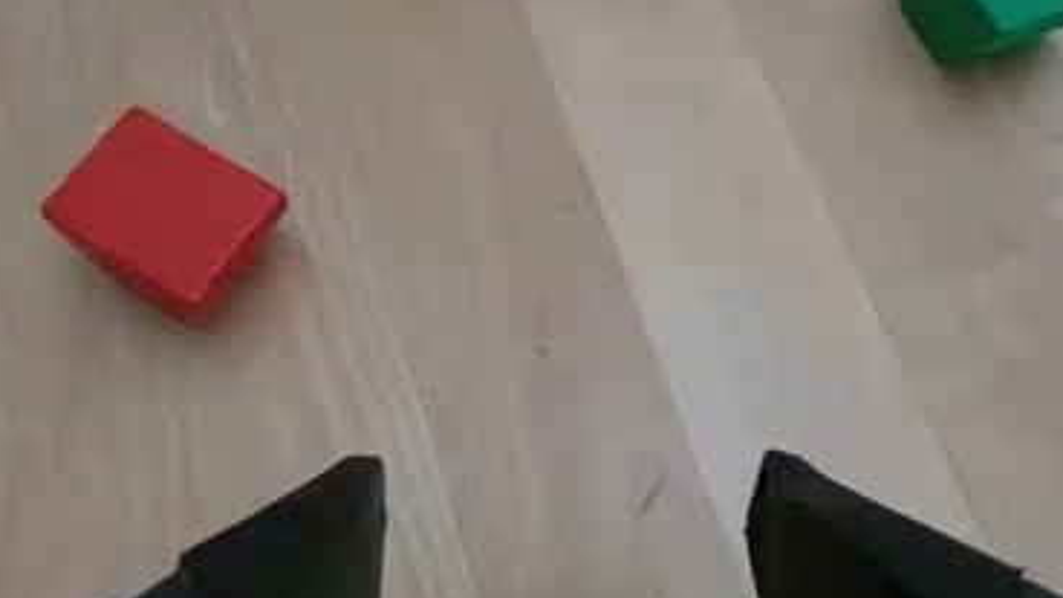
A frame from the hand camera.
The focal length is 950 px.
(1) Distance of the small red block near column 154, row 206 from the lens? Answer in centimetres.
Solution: about 18.1 centimetres
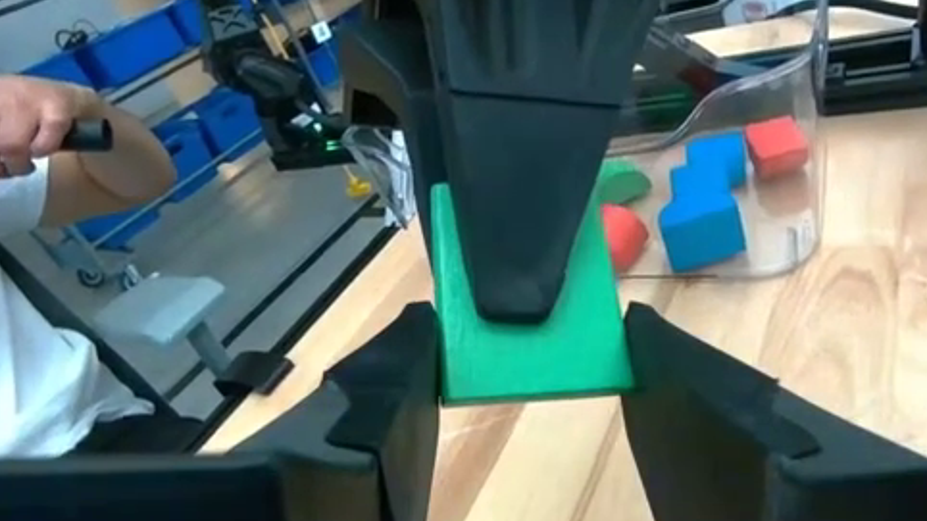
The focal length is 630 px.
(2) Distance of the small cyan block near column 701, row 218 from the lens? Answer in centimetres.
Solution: about 30.3 centimetres
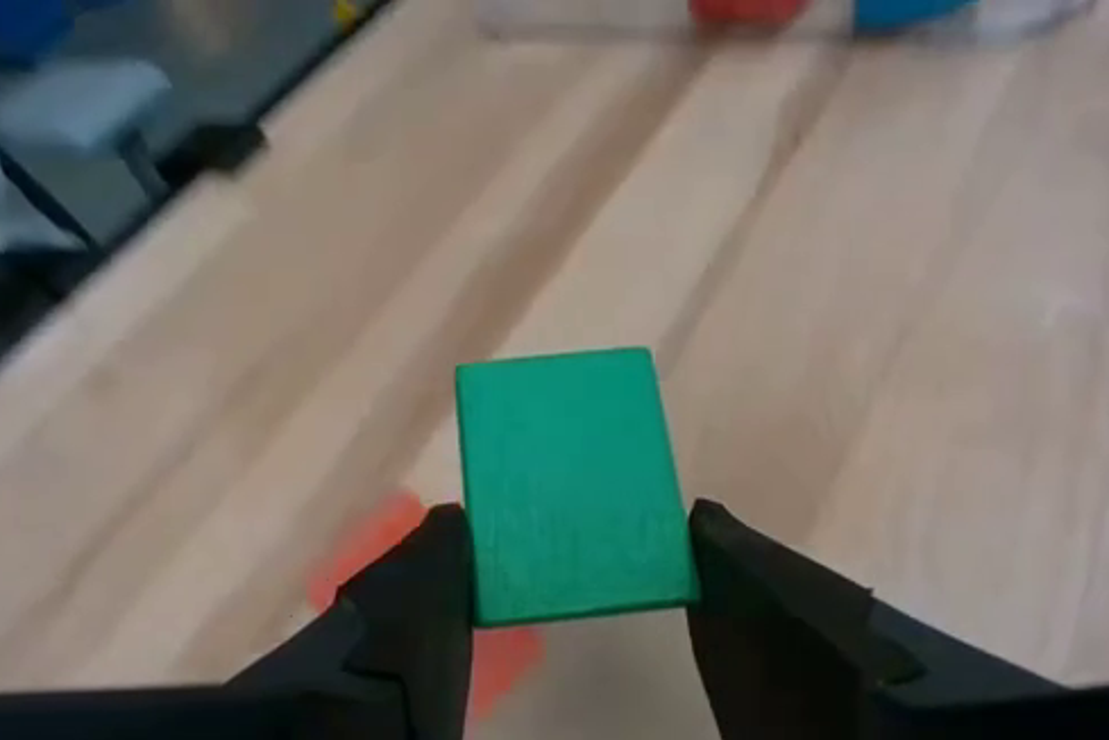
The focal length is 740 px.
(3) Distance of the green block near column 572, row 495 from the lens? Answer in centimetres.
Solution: about 10.0 centimetres
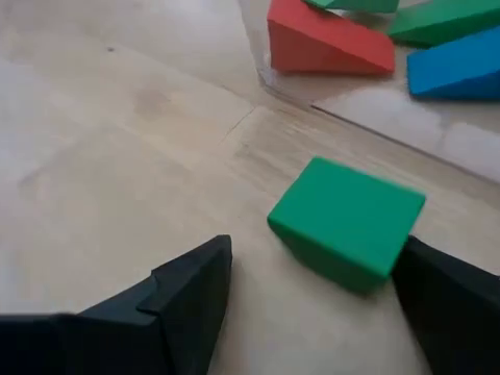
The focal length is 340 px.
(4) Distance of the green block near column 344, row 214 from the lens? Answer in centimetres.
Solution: about 9.1 centimetres
